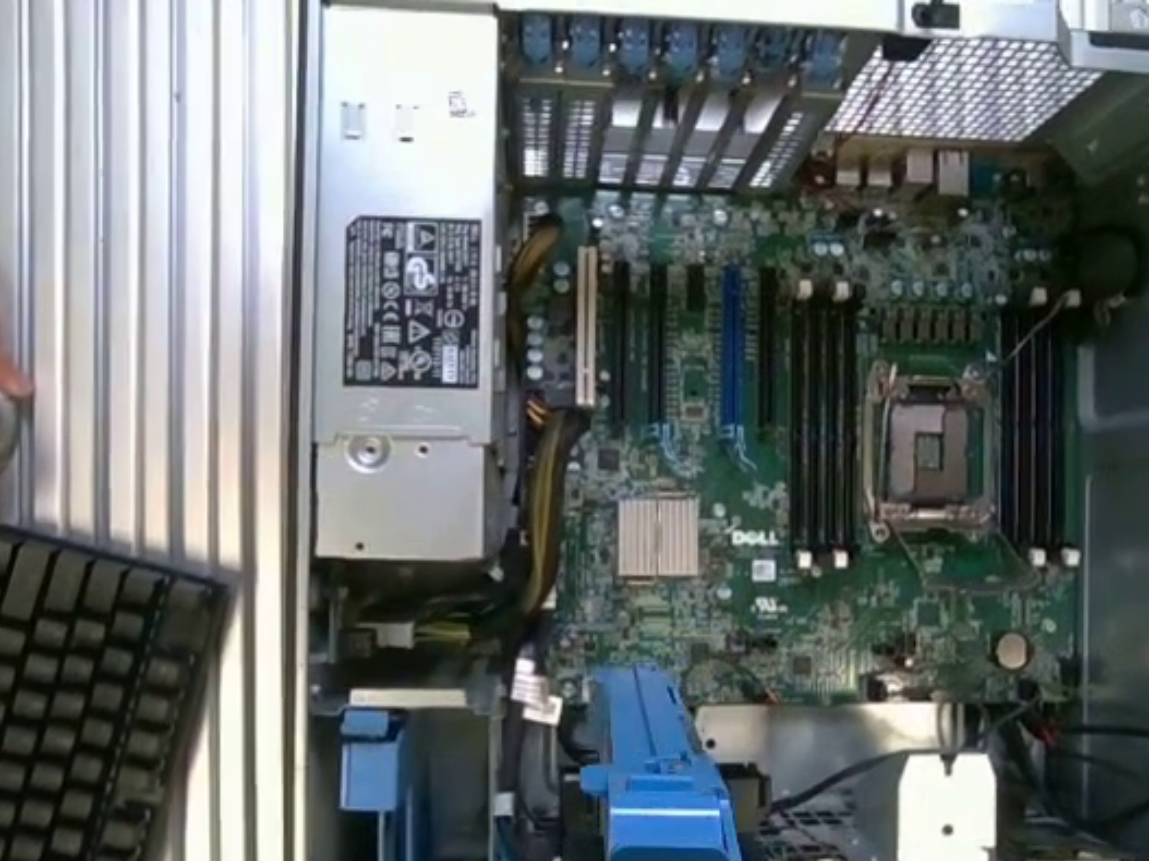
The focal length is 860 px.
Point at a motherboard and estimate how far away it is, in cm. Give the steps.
Position in the image: (823, 500)
Edges: (803, 199), (803, 702)
Apparent span = 702 - 199 = 503 px
Physical span ≈ 28.5 cm
Depth = focal length × physical span / apparent span = 860 × 28.5 / 503 = 48.7 cm
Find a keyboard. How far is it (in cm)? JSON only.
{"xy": [70, 687], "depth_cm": 44.3}
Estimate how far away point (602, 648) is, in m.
0.477
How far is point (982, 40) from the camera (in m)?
0.341
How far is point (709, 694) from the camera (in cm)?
47.9
